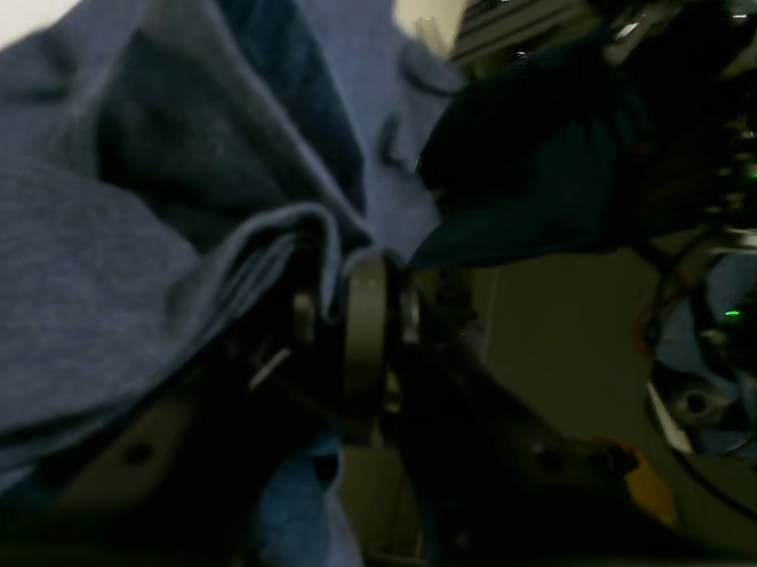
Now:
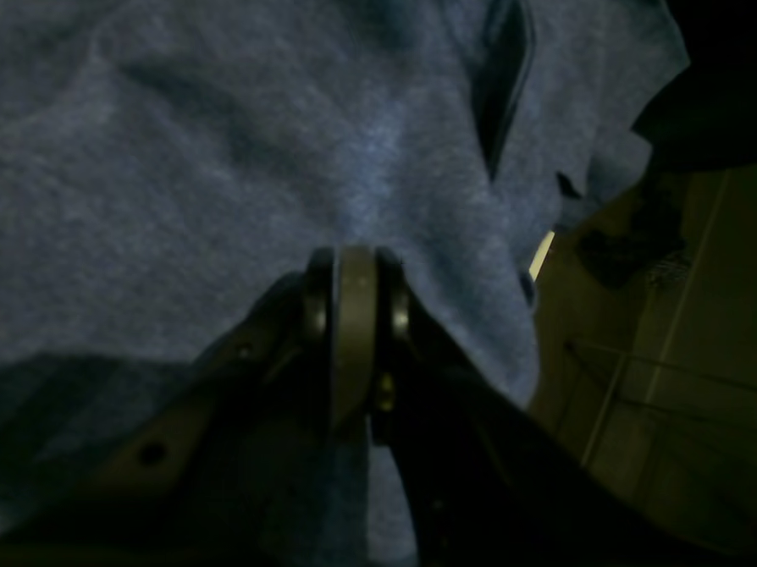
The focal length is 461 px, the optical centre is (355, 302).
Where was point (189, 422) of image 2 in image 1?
on the gripper
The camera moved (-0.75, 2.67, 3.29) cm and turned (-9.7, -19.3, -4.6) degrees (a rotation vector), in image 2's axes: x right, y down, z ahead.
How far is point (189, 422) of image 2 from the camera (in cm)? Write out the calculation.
Match in image 1: it moves with the camera, so can't triangulate
Depth by eye ≈ 6.5 cm
